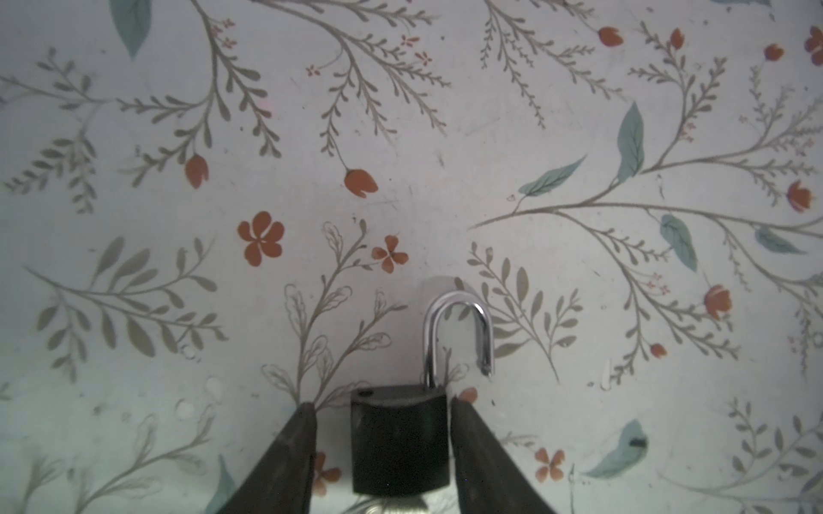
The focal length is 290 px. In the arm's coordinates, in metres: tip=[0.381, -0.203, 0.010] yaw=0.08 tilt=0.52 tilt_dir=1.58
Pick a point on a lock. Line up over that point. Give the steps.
Lock: pixel (399, 445)
Going straight down, the gripper lands at: (385, 420)
Gap right in the picture ~ 0.004 m
Gap up in the picture ~ -0.005 m
Picture right, in the arm's axes = (cos(yaw), sin(yaw)) = (cos(0.08), sin(0.08)) = (0.997, 0.080)
Picture up, in the arm's axes = (-sin(yaw), cos(yaw)) = (-0.080, 0.997)
Move = gap right * picture right + gap up * picture up = 0.004 * (0.997, 0.080) + (-0.005) * (-0.080, 0.997) = (0.004, -0.005) m
Goal = tip + move = (0.381, -0.203) + (0.004, -0.005) = (0.385, -0.208) m
Distance to move = sqrt(0.004**2 + (-0.005)**2) = 0.006 m
Already lined up (within 0.02 m)? 0.006 < 0.02, so yes
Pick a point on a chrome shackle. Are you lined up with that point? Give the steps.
Chrome shackle: pixel (458, 298)
Going straight down, the gripper lands at: (385, 420)
Gap right in the picture ~ 0.027 m
Gap up in the picture ~ 0.036 m
Picture right, in the arm's axes = (cos(yaw), sin(yaw)) = (cos(0.08), sin(0.08)) = (0.997, 0.080)
Picture up, in the arm's axes = (-sin(yaw), cos(yaw)) = (-0.080, 0.997)
Move = gap right * picture right + gap up * picture up = 0.027 * (0.997, 0.080) + 0.036 * (-0.080, 0.997) = (0.024, 0.038) m
Goal = tip + move = (0.381, -0.203) + (0.024, 0.038) = (0.405, -0.165) m
Distance to move = sqrt(0.024**2 + 0.038**2) = 0.045 m
Lined up (within 0.02 m)? 0.045 >= 0.02, so no
